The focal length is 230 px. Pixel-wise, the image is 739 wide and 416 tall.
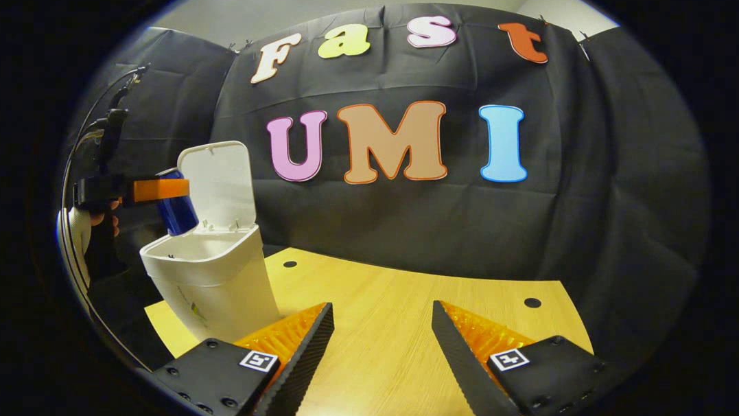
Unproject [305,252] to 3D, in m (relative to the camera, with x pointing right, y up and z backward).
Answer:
(-0.250, -0.188, -0.831)

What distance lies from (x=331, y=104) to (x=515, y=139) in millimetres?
609

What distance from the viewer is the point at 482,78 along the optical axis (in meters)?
0.546

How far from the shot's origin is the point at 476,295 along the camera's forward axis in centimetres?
50.4

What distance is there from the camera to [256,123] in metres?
0.811

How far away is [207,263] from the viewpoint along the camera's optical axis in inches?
9.28

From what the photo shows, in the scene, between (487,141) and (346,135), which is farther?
(346,135)

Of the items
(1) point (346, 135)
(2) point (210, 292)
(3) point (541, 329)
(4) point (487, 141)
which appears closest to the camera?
(2) point (210, 292)

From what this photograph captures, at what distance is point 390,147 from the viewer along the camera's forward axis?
0.667 metres

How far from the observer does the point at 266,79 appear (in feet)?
2.553

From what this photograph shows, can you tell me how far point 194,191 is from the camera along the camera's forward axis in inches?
13.79

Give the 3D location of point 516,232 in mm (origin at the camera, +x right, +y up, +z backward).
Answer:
(448, -75, -582)

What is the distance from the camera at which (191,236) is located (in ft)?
1.189

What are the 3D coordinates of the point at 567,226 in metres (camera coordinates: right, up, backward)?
(0.631, -0.050, -0.514)

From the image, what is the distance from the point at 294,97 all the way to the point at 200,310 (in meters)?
0.837

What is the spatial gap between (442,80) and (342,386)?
89.7cm

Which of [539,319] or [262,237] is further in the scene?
[262,237]

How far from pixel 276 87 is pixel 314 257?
806 mm

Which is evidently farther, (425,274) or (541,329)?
(425,274)

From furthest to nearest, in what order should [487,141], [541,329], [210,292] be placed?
1. [487,141]
2. [541,329]
3. [210,292]

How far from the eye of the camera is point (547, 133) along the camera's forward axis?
0.504 m

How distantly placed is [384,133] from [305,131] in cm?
29.7

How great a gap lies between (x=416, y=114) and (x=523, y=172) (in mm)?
376
